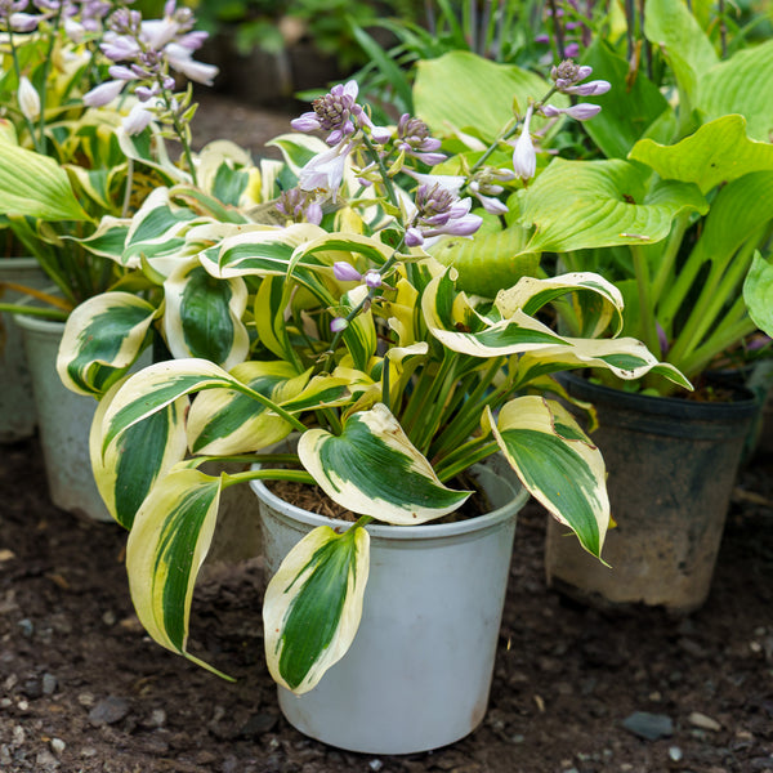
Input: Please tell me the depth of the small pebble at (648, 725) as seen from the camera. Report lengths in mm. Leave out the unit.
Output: 1092
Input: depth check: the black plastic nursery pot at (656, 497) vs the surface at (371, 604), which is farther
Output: black plastic nursery pot at (656, 497)
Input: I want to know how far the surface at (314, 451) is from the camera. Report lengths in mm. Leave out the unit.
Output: 903
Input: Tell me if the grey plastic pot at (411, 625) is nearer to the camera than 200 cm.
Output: Yes.
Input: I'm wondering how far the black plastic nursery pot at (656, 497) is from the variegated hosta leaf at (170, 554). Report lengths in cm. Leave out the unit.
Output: 44.2
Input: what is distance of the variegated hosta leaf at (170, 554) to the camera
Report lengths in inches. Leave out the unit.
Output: 36.6
